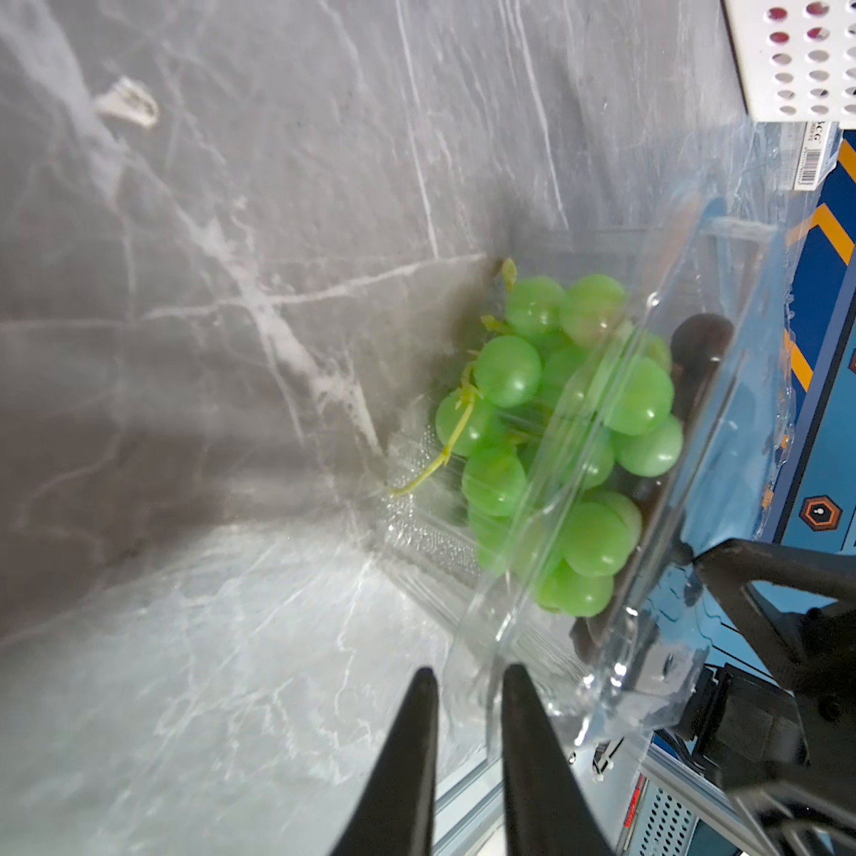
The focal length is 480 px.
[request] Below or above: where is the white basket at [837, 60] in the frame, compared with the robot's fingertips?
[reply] Above.
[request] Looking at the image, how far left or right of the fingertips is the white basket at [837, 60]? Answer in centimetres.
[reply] Right by 17.4 cm.
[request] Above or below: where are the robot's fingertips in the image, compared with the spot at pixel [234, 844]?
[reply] Above.
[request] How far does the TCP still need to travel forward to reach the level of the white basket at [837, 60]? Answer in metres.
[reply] 0.213 m.
